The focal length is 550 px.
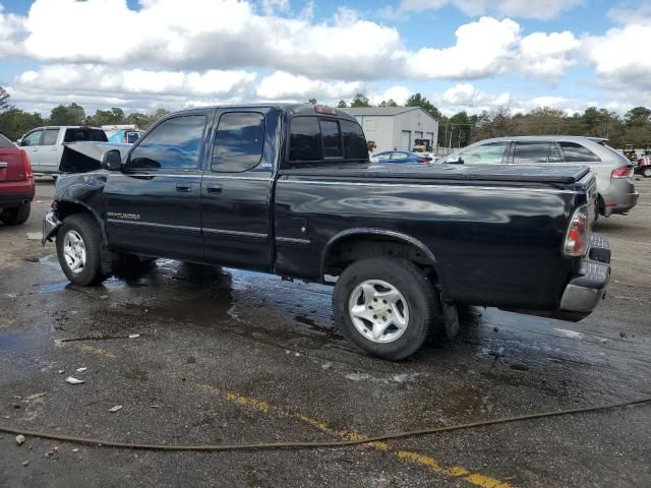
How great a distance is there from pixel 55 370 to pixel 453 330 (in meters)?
2.93

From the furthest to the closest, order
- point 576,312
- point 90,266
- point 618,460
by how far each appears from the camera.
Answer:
point 90,266, point 576,312, point 618,460

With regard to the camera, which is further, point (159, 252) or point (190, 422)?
point (159, 252)

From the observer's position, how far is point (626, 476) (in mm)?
2766

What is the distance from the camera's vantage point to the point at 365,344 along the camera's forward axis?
420cm

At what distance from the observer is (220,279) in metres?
6.61

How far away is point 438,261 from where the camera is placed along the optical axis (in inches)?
150

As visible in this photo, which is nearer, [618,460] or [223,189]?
[618,460]

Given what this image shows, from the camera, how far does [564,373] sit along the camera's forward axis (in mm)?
4020

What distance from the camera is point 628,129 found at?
215ft

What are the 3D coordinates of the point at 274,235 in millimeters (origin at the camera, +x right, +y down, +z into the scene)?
(-427, -72, 4555)

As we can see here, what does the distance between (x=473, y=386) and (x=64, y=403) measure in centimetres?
269

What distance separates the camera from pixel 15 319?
503 cm

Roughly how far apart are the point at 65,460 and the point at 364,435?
1606 millimetres

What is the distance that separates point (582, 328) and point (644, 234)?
21.2ft

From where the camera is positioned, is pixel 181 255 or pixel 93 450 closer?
pixel 93 450

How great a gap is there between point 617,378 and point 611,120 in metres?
79.9

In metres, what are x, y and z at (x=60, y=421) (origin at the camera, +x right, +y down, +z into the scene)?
(-1.57, 1.05, 3.25)

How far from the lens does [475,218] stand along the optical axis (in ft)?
11.9

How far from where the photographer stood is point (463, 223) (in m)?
3.67

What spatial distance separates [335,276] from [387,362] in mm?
880

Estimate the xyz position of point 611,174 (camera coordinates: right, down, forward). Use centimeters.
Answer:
(501, -122, 958)

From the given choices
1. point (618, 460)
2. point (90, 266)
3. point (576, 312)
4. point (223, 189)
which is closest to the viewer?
point (618, 460)
